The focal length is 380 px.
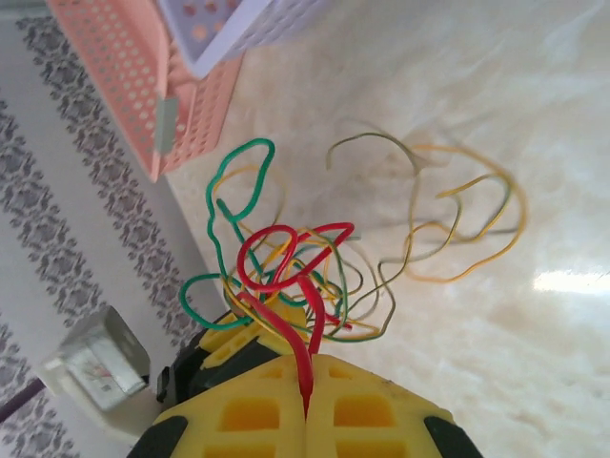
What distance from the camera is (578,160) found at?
0.542ft

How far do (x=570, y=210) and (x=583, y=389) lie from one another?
10.7 cm

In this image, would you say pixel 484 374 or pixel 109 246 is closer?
pixel 484 374

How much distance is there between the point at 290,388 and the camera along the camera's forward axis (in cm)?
7.4

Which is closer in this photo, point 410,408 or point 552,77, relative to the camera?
point 410,408

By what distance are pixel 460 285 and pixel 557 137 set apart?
11.1 centimetres

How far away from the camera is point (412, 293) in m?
0.284

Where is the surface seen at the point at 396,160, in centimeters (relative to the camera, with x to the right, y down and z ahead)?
(6.0, -4.7, 24.4)

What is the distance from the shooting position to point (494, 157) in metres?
0.194

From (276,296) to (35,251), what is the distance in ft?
1.802

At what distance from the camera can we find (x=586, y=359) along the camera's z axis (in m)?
0.198

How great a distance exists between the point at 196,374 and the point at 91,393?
5.4 cm

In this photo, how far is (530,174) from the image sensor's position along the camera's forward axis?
0.183m

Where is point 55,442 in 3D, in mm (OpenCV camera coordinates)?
(-388, 325, 577)

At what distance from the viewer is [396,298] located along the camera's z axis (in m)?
0.301

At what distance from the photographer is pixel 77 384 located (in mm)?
180

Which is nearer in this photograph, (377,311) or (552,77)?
(552,77)

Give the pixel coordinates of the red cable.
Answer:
(311, 290)
